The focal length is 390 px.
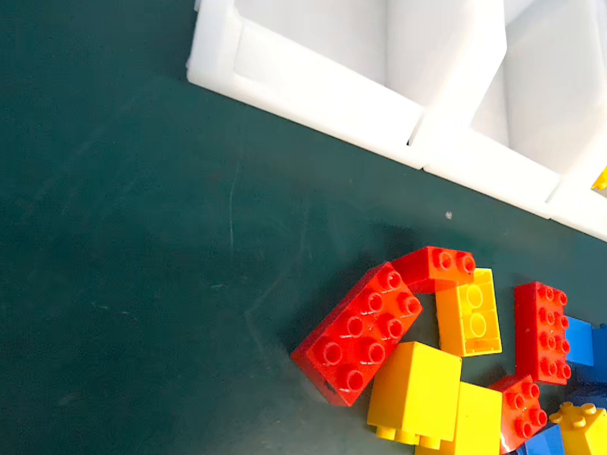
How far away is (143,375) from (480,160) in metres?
0.19

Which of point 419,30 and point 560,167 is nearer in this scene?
point 419,30

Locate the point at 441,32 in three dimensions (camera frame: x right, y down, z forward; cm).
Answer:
(7.1, -9.3, 19.1)

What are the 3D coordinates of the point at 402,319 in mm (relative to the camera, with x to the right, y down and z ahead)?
(50, 44, 185)

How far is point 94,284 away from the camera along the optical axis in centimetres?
16.1

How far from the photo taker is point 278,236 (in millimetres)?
191

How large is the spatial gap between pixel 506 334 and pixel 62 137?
25.2cm

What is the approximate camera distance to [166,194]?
17.8cm

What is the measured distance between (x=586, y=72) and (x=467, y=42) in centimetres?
12.6

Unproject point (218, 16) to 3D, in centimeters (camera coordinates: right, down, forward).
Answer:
(-2.8, -7.0, 15.4)

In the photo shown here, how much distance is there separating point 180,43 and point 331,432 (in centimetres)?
17.9

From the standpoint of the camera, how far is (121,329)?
16.0 cm

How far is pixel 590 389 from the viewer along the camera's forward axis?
9.54 inches

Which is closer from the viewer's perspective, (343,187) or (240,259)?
(240,259)

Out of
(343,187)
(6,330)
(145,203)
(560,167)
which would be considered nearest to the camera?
(6,330)

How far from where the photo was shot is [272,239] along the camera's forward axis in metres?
0.19

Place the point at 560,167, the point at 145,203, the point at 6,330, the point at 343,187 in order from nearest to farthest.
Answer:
1. the point at 6,330
2. the point at 145,203
3. the point at 343,187
4. the point at 560,167

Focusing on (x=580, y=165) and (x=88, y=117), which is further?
(x=580, y=165)

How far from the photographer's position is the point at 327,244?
0.20 m

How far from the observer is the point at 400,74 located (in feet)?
0.73

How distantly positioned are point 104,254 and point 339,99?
0.11 m

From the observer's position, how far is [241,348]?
17.3cm

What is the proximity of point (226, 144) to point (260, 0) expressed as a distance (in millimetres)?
79
